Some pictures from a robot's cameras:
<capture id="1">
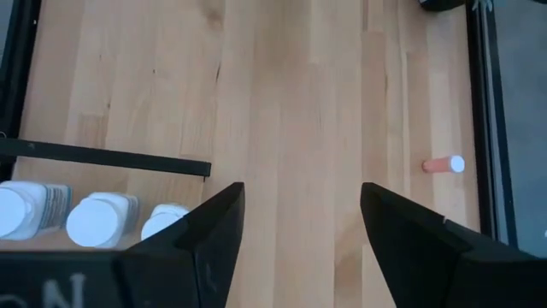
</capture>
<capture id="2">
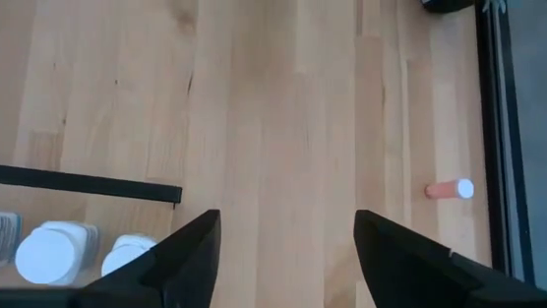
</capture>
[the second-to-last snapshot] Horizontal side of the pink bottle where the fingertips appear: left
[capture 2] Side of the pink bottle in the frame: right.
